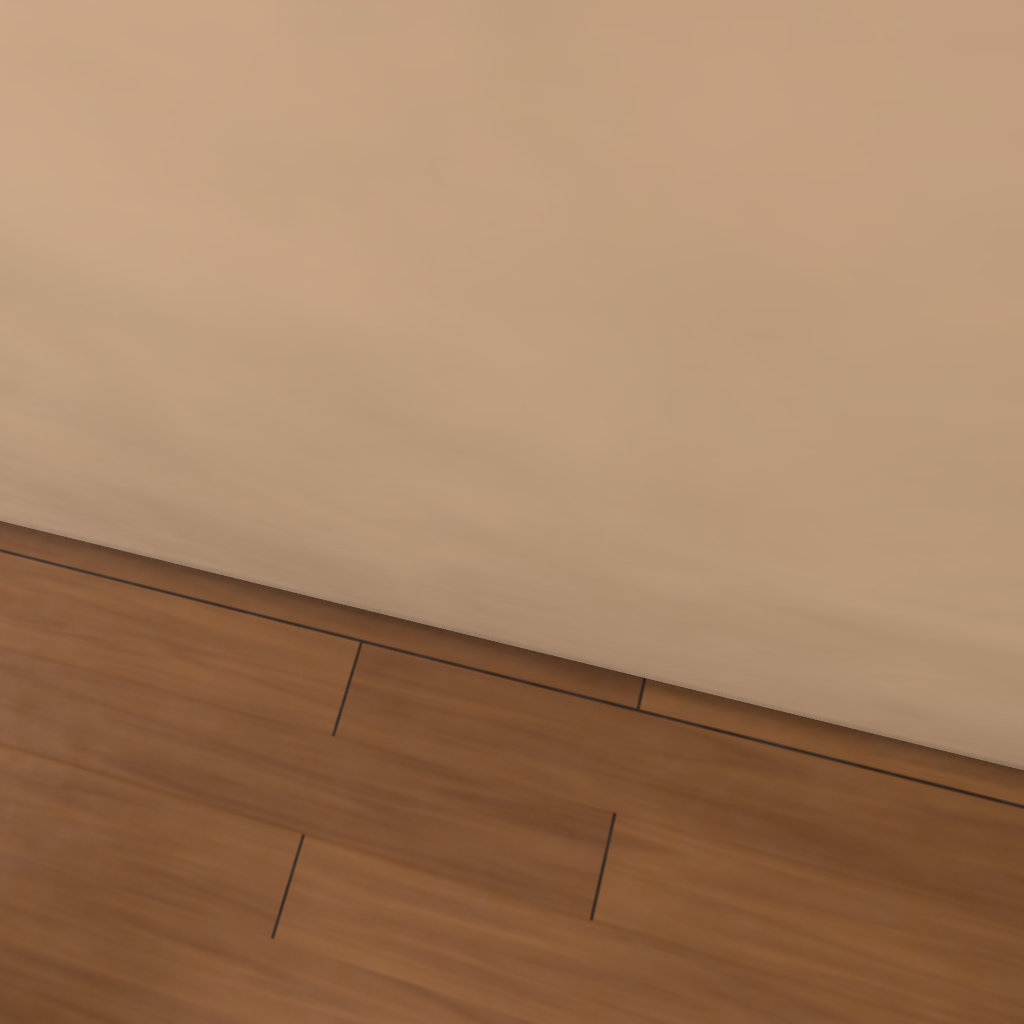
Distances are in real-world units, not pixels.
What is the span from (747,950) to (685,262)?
4.046 ft

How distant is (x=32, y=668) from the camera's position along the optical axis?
5.143 ft

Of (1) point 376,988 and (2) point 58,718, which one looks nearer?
(1) point 376,988

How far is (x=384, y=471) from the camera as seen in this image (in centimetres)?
68.3

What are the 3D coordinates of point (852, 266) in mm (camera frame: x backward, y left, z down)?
(-300, -108, -78)

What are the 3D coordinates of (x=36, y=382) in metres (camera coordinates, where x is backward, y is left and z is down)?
(-0.695, 0.347, -0.095)

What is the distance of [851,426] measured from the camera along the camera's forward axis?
41.2 centimetres

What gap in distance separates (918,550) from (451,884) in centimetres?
103.8

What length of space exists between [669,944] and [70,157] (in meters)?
1.273

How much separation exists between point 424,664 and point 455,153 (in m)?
1.244

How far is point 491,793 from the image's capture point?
1.415 meters

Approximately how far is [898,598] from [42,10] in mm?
588

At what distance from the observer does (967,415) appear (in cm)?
37.5

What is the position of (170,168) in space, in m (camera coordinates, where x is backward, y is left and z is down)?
(-0.351, 0.126, -0.127)

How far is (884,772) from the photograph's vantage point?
135.4 centimetres

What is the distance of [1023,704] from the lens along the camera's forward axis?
892mm

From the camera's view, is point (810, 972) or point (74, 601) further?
point (74, 601)

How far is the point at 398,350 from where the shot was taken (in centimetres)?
46.1

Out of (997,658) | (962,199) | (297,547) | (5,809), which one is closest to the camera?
(962,199)

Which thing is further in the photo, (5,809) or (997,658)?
(5,809)

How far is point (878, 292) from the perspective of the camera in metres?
0.310

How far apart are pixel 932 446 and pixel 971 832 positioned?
3.670ft

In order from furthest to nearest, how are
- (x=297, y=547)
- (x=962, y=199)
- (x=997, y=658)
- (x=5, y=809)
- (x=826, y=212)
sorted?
(x=5, y=809)
(x=297, y=547)
(x=997, y=658)
(x=826, y=212)
(x=962, y=199)
